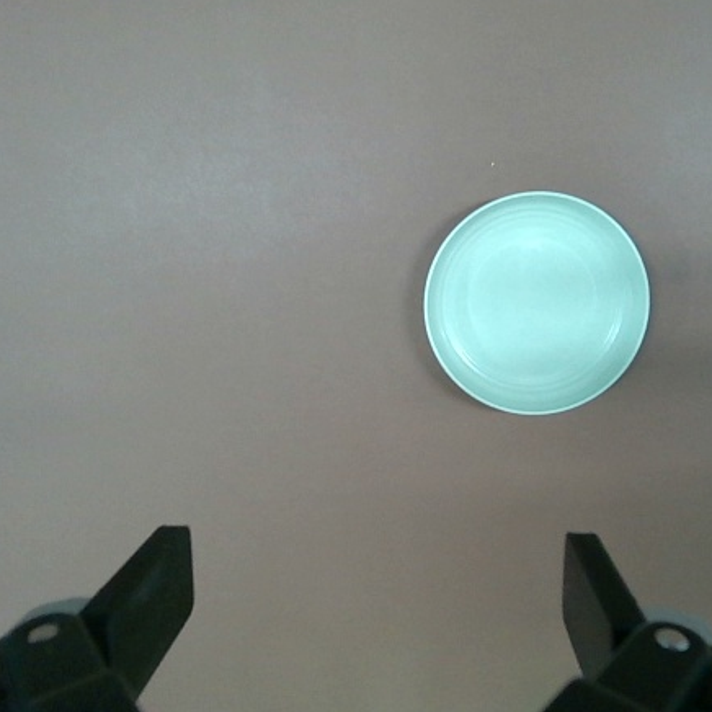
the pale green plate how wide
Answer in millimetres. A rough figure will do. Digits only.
184
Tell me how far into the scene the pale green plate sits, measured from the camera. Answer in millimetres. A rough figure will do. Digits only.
536
